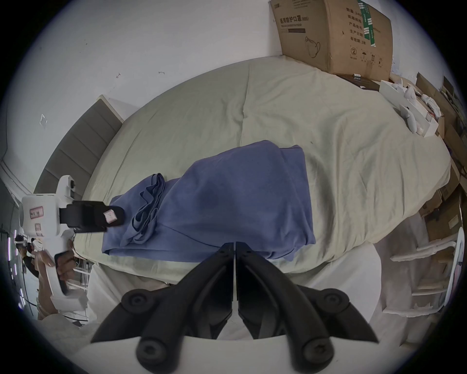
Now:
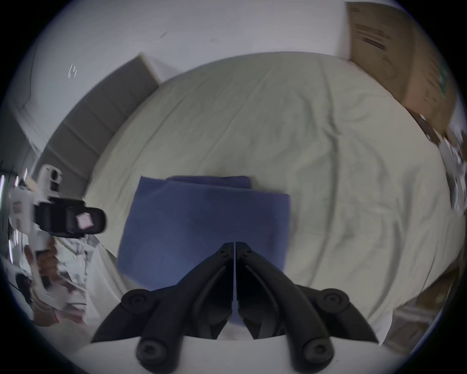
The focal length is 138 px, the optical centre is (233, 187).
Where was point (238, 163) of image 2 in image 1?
[174, 163]
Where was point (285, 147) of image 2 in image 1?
[204, 142]
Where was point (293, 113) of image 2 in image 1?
[213, 117]
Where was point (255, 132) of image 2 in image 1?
[185, 140]
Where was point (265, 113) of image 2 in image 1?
[193, 124]
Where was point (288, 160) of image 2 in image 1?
[205, 149]
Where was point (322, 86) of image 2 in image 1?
[242, 86]
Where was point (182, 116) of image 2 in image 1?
[139, 145]
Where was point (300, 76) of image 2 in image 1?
[225, 85]
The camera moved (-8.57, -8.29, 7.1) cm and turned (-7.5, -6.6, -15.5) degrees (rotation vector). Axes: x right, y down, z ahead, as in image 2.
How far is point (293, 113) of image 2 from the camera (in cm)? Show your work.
In image 1: (213, 117)
Lens distortion: too large to triangulate
Depth: about 25.0 cm
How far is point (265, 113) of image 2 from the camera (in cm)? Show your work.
In image 1: (193, 124)
Lens distortion: too large to triangulate
Depth: about 27.0 cm
